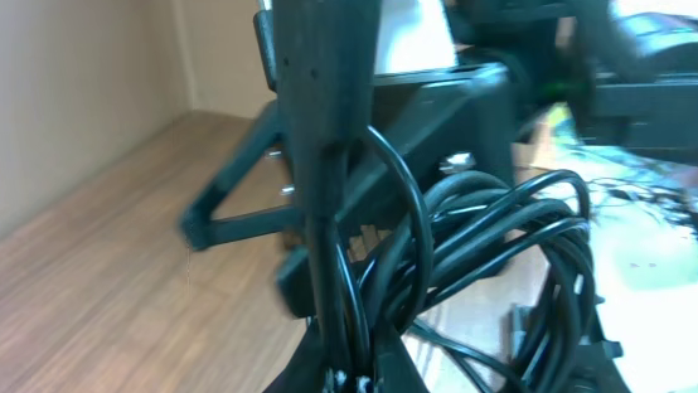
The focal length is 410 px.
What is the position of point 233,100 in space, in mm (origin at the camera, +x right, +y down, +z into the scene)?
(-275, -230, 972)

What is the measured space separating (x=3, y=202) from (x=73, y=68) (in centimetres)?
24.1

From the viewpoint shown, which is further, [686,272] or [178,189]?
[686,272]

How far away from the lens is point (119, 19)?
750 millimetres

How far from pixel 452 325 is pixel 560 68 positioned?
0.390 meters

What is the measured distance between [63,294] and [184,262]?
152mm

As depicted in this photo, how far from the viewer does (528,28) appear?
0.620ft

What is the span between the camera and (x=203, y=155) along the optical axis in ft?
2.739

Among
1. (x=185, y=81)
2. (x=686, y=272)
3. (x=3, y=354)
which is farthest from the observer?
(x=686, y=272)

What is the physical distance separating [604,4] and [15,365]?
62.5 centimetres

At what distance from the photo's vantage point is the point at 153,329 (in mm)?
502

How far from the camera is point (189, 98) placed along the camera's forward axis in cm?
99.4

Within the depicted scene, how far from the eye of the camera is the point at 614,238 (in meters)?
2.022

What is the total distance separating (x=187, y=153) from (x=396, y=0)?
30.43 inches

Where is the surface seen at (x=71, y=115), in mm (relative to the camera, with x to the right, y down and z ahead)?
(-479, -140, 702)

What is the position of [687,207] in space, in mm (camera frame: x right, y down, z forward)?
(1885, 60, 2224)

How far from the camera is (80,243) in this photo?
0.617 meters

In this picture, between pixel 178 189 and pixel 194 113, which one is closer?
pixel 178 189

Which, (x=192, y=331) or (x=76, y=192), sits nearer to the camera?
(x=192, y=331)

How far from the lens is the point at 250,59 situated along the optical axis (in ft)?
2.944

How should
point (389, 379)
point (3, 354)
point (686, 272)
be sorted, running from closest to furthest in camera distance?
point (389, 379) → point (3, 354) → point (686, 272)

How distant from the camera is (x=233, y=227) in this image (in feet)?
0.602

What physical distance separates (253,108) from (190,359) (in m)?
0.639
